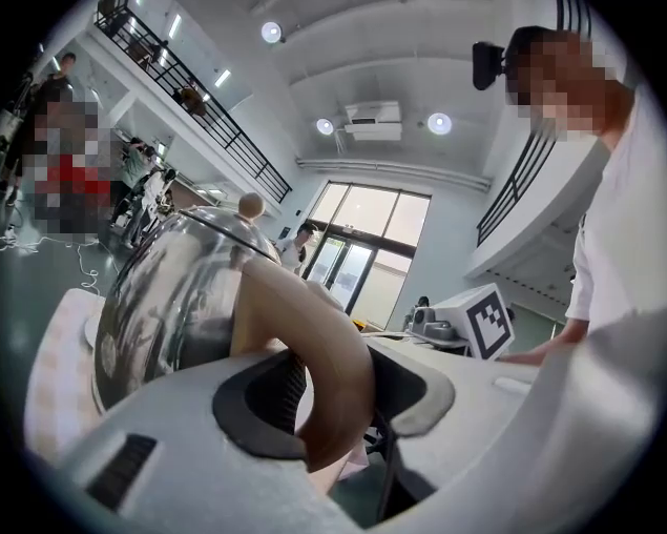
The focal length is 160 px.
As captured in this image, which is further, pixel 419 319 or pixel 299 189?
pixel 299 189

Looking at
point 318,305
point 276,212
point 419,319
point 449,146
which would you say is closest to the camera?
point 318,305

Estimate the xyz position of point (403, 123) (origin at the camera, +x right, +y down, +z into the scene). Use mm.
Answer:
(1823, -3712, 3049)

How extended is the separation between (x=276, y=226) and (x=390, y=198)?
364.0 centimetres

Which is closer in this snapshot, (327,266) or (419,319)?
(419,319)

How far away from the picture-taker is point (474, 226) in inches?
116.58

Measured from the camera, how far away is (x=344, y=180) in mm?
4739

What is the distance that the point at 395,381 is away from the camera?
6.9 cm

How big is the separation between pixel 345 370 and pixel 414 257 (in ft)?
12.678

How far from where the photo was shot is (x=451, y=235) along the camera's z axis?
3169 mm

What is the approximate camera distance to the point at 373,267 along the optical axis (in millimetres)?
3934

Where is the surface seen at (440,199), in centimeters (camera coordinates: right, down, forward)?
(277.7, -175.3, 346.6)

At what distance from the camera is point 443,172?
3275 millimetres

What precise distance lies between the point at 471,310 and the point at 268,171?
216.95 inches

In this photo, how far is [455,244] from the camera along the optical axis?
3090 millimetres

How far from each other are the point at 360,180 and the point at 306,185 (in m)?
1.886

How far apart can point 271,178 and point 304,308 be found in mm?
5538

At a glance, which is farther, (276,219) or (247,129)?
(276,219)

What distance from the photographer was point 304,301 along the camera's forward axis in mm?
85

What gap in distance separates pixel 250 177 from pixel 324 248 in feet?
9.475

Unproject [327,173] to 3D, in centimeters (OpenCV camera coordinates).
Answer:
(-21.6, -318.7, 495.9)

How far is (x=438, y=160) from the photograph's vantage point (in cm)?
343.1

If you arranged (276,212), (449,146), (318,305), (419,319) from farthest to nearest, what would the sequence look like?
(276,212)
(449,146)
(419,319)
(318,305)
